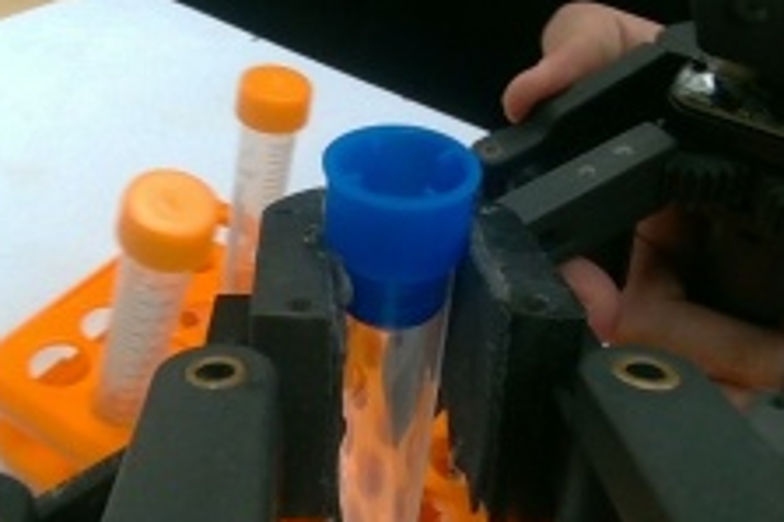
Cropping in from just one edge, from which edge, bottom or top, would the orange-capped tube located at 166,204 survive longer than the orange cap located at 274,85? top
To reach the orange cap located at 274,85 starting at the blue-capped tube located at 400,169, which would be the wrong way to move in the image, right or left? right
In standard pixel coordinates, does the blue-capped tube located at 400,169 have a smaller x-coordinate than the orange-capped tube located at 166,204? no
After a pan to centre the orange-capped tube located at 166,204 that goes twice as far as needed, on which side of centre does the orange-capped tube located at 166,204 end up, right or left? right
